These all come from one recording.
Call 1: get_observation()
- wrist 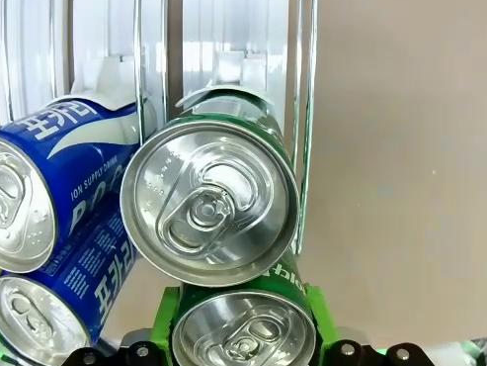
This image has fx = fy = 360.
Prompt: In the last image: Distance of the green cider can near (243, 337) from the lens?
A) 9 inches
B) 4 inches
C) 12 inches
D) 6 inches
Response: B

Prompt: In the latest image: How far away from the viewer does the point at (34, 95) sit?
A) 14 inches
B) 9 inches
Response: B

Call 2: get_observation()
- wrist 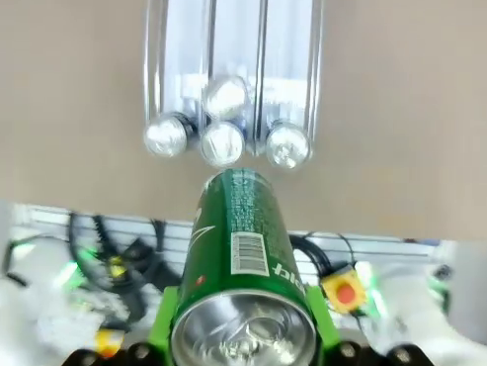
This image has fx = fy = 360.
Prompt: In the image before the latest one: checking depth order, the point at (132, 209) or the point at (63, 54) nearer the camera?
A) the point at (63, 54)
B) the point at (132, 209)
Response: B

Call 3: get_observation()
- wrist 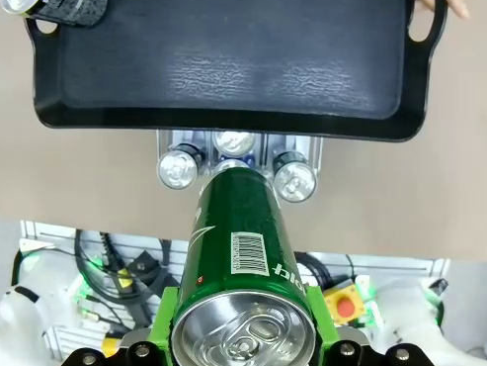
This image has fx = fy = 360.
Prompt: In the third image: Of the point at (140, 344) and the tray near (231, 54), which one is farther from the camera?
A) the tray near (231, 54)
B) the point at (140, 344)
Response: A

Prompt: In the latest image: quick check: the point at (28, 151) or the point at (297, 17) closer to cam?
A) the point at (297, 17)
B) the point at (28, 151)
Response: A

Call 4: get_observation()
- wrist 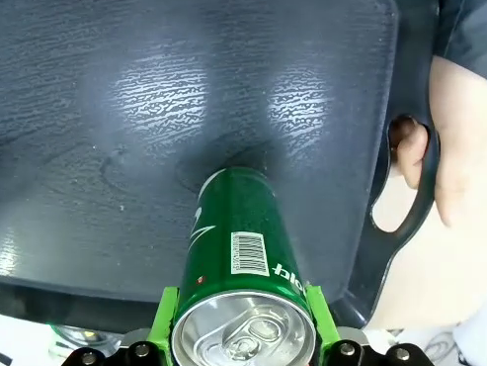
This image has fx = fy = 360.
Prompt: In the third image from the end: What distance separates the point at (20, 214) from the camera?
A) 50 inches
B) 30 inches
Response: B

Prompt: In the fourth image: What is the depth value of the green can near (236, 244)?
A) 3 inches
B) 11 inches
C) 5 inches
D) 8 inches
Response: C

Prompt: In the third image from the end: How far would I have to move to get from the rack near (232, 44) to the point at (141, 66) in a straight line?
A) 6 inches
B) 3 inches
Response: A

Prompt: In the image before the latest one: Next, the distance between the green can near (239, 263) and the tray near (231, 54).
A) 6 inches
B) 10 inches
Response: B

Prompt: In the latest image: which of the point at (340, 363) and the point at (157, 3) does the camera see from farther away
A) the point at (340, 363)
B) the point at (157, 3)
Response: B

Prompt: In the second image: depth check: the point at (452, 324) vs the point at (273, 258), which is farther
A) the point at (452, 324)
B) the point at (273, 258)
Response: A

